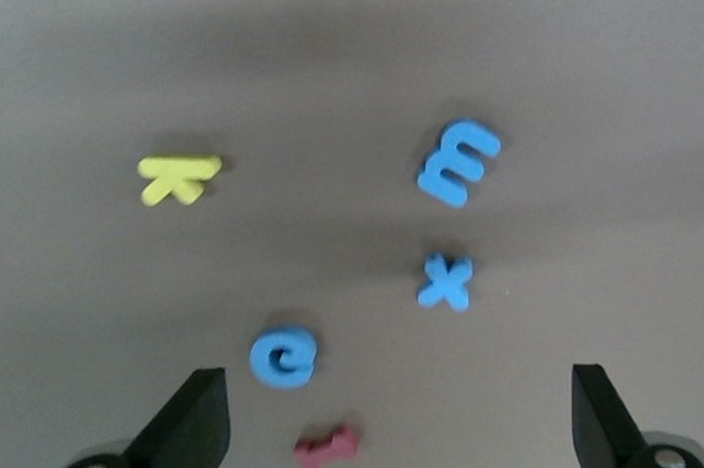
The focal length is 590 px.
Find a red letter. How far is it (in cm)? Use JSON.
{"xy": [326, 449], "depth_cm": 30.7}
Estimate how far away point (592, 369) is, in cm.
14.0
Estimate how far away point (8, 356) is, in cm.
29.7
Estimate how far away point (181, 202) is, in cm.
27.0
